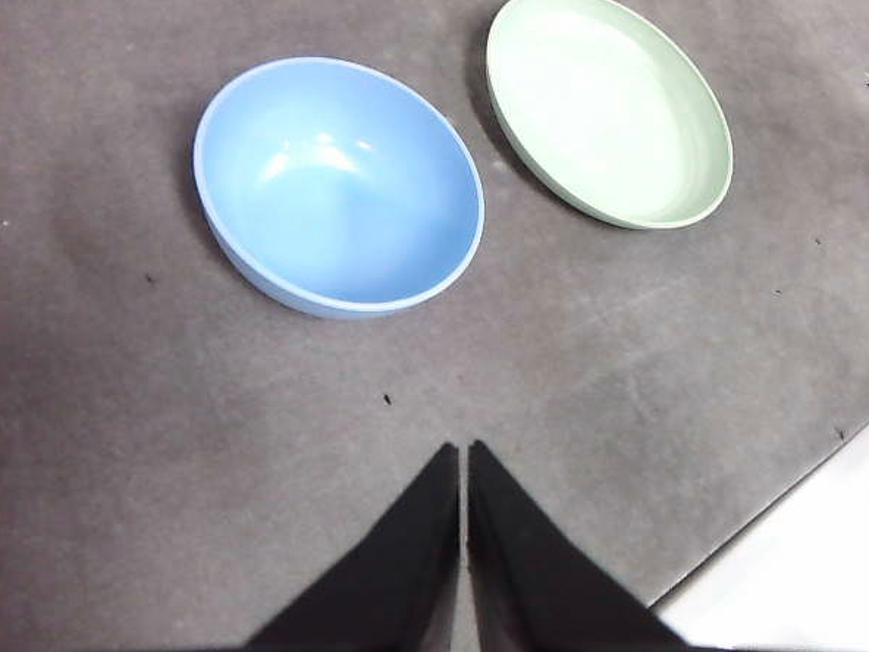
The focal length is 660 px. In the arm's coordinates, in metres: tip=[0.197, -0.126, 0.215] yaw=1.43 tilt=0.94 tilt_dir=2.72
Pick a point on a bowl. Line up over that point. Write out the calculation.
Bowl: pixel (336, 182)
Going straight down, the gripper lands at: (302, 596)
Error right in the image ≈ -0.009 m (measured in the arm's xy plane; from this camera angle, the point appears right of the landing spot)
Error up in the image ≈ 0.202 m
Image right, in the arm's axes = (cos(yaw), sin(yaw)) = (cos(1.43), sin(1.43)) = (0.140, 0.990)
Image up, in the arm's axes = (-sin(yaw), cos(yaw)) = (-0.990, 0.140)
Move = error right * image right + error up * image up = -0.009 * (0.140, 0.990) + 0.202 * (-0.990, 0.140) = (-0.201, 0.019) m
Target = tip + move = (0.197, -0.126) + (-0.201, 0.019) = (-0.004, -0.107) m
Distance to move = sqrt((-0.201)^2 + 0.019^2) = 0.202 m
Lined up to begin with (within 0.02 m)? 0.202 >= 0.02, so no
